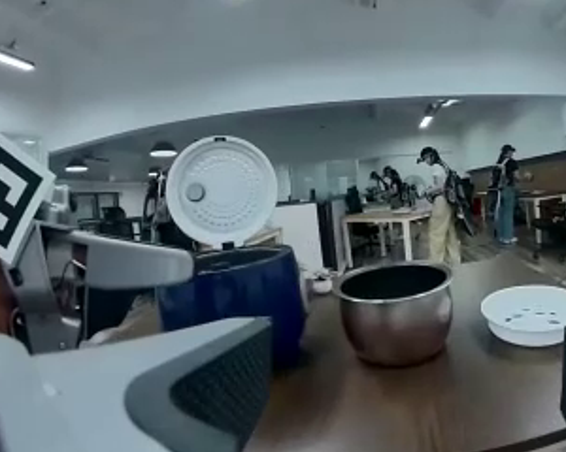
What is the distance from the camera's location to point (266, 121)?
5.501 meters

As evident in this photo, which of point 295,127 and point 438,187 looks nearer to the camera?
point 438,187

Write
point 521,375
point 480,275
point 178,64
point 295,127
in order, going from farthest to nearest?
1. point 295,127
2. point 178,64
3. point 480,275
4. point 521,375

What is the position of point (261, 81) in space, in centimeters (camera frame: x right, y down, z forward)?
(-34.9, -167.8, 329.3)

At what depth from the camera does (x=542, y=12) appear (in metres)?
1.927

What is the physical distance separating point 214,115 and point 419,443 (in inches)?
148.15

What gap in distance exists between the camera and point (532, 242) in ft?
10.002

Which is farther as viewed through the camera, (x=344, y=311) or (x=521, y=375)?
(x=344, y=311)

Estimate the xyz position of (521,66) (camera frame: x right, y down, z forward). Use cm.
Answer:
(272.9, -196.7, 224.8)

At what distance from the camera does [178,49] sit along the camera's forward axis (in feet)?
11.675

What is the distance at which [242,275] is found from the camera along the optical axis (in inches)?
19.49

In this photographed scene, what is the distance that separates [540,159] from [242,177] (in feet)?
16.311

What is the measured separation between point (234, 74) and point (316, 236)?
2.186 m

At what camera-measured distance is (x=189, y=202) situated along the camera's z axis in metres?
0.736

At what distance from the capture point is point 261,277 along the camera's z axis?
0.506 metres

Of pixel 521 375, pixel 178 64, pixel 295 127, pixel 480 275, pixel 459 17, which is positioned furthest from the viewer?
pixel 295 127

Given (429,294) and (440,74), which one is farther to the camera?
(440,74)

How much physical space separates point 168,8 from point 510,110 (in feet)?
19.459

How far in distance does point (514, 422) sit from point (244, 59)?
390.4cm

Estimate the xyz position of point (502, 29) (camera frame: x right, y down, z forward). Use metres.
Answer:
(2.502, -2.498, 2.260)

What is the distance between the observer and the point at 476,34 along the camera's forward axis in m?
2.398

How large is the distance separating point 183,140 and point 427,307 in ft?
21.504

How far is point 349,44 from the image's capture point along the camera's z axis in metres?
2.917
